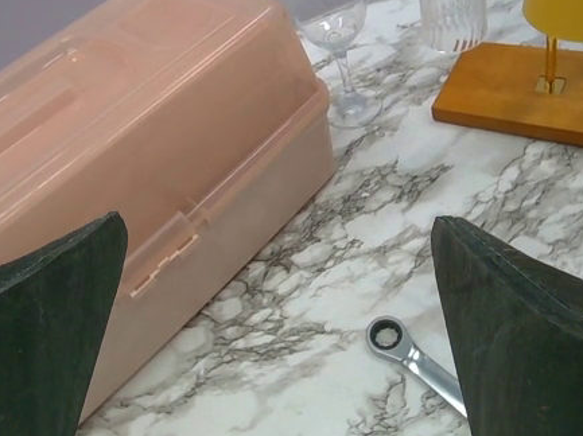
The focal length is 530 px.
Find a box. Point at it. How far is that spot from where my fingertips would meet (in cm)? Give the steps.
Where the fingertips would meet: at (281, 231), depth ~ 14.9 cm
Box: at (173, 111), depth ~ 38.3 cm
Forward = object depth - fingertip depth = 38.3 - 14.9 = 23.4 cm
Right of the fingertips ~ -8.9 cm
Down from the fingertips ~ -5.8 cm
Distance = sqrt(forward**2 + right**2 + down**2) = sqrt(23.4**2 + (-8.9)**2 + (-5.8)**2) = 25.7 cm
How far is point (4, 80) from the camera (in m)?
0.437
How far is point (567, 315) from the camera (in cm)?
7.9
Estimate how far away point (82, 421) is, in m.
0.444
